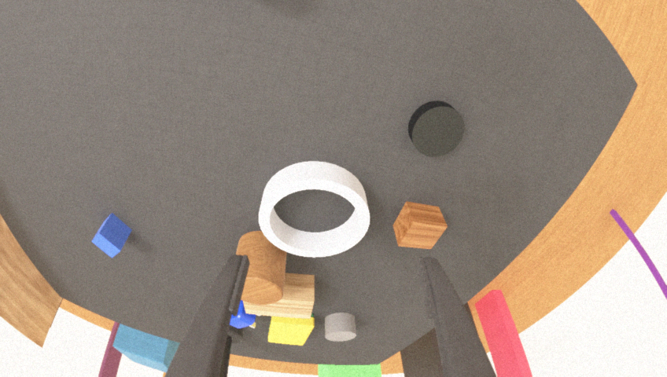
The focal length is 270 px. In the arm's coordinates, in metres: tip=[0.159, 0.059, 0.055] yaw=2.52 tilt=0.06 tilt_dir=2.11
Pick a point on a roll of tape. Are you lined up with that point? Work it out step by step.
Roll of tape: pixel (314, 180)
Spot straight below the gripper: (327, 139)
Gap right in the image ≈ -0.010 m
Gap up in the image ≈ -0.021 m
Image right, in the arm's axes = (cos(yaw), sin(yaw)) = (cos(2.52), sin(2.52)) = (-0.813, 0.582)
Image up, in the arm's axes = (-sin(yaw), cos(yaw)) = (-0.582, -0.813)
Move = gap right × image right + gap up × image up = -0.010 × (-0.813, 0.582) + (-0.021) × (-0.582, -0.813) = (0.020, 0.011) m
New position = tip + move = (0.159, 0.059) + (0.020, 0.011) = (0.179, 0.070) m
Distance to move = √(0.020² + 0.011²) = 0.023 m
Lined up (within 0.02 m)? 0.023 ≥ 0.02, so no
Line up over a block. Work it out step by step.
Block: pixel (419, 225)
Spot straight below the gripper: (327, 139)
Gap right in the image ≈ 0.081 m
Gap up in the image ≈ -0.070 m
Image right, in the arm's axes = (cos(yaw), sin(yaw)) = (cos(2.52), sin(2.52)) = (-0.813, 0.582)
Image up, in the arm's axes = (-sin(yaw), cos(yaw)) = (-0.582, -0.813)
Move = gap right × image right + gap up × image up = 0.081 × (-0.813, 0.582) + (-0.070) × (-0.582, -0.813) = (-0.025, 0.104) m
New position = tip + move = (0.159, 0.059) + (-0.025, 0.104) = (0.134, 0.163) m
Distance to move = √((-0.025)² + 0.104²) = 0.107 m
Already lined up (within 0.02 m)? 0.107 ≥ 0.02, so no
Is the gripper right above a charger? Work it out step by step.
Charger: pixel (243, 318)
Spot straight below the gripper: (327, 139)
Gap right in the image ≈ -0.121 m
Gap up in the image ≈ -0.254 m
Image right, in the arm's axes = (cos(yaw), sin(yaw)) = (cos(2.52), sin(2.52)) = (-0.813, 0.582)
Image up, in the arm's axes = (-sin(yaw), cos(yaw)) = (-0.582, -0.813)
Move = gap right × image right + gap up × image up = -0.121 × (-0.813, 0.582) + (-0.254) × (-0.582, -0.813) = (0.246, 0.136) m
New position = tip + move = (0.159, 0.059) + (0.246, 0.136) = (0.405, 0.195) m
Distance to move = √(0.246² + 0.136²) = 0.281 m
Lined up (within 0.02 m)? 0.281 ≥ 0.02, so no
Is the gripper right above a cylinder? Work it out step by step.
Cylinder: pixel (262, 269)
Spot straight below the gripper: (327, 139)
Gap right in the image ≈ -0.060 m
Gap up in the image ≈ -0.102 m
Image right, in the arm's axes = (cos(yaw), sin(yaw)) = (cos(2.52), sin(2.52)) = (-0.813, 0.582)
Image up, in the arm's axes = (-sin(yaw), cos(yaw)) = (-0.582, -0.813)
Move = gap right × image right + gap up × image up = -0.060 × (-0.813, 0.582) + (-0.102) × (-0.582, -0.813) = (0.108, 0.048) m
New position = tip + move = (0.159, 0.059) + (0.108, 0.048) = (0.267, 0.107) m
Distance to move = √(0.108² + 0.048²) = 0.118 m
Lined up (within 0.02 m)? 0.118 ≥ 0.02, so no
